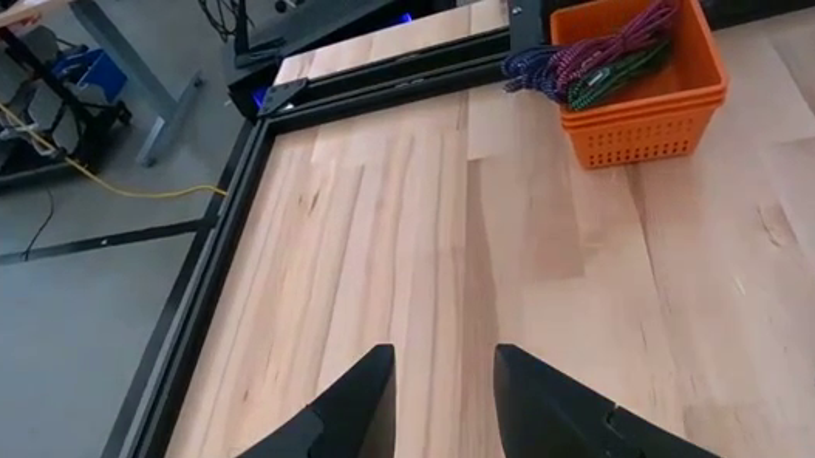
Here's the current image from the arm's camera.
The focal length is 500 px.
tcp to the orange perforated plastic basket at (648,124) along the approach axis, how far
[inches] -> 11.7 inches in the pointing direction.
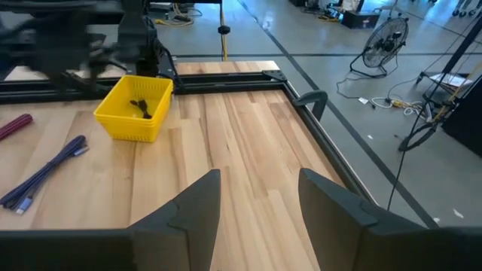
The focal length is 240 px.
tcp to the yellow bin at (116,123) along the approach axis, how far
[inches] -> 13.5 inches in the pointing direction.
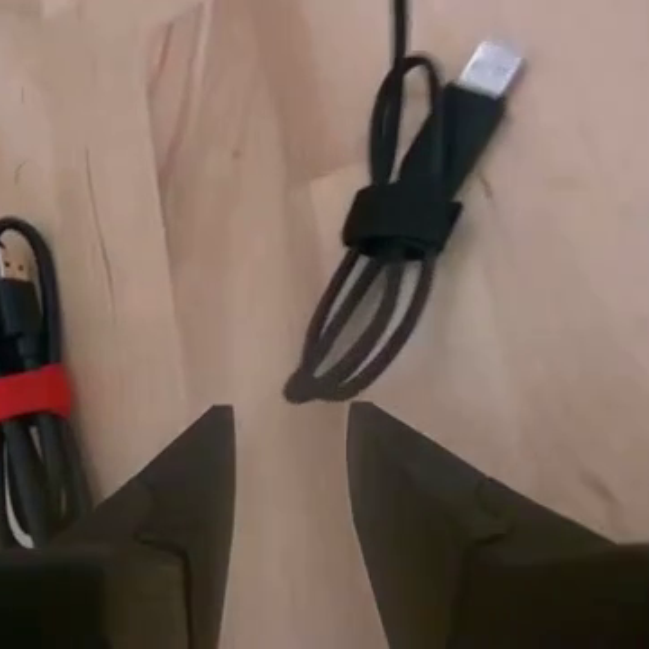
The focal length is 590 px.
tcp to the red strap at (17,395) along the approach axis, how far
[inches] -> 2.8 inches in the pointing direction.
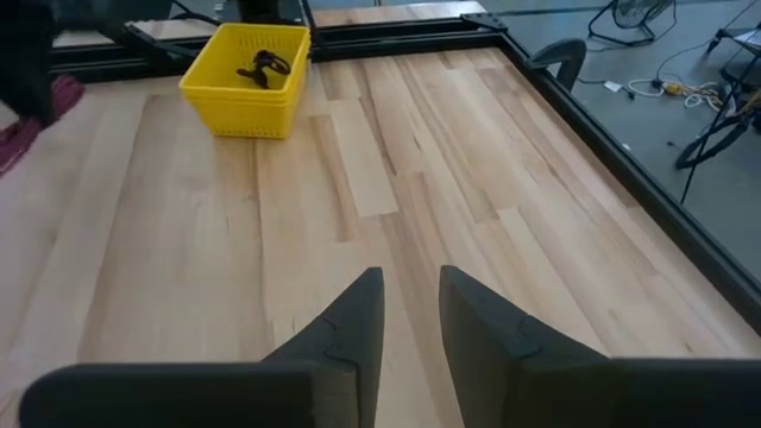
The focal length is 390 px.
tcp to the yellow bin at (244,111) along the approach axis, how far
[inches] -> 13.0 inches in the pointing direction.
